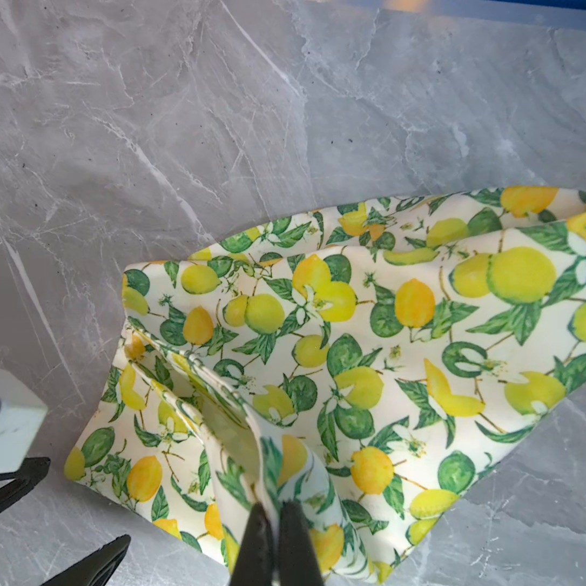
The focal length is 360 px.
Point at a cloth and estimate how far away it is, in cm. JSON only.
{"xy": [341, 361], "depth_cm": 20.1}
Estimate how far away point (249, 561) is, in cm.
7.3
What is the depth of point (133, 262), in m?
0.27
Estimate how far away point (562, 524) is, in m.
0.22
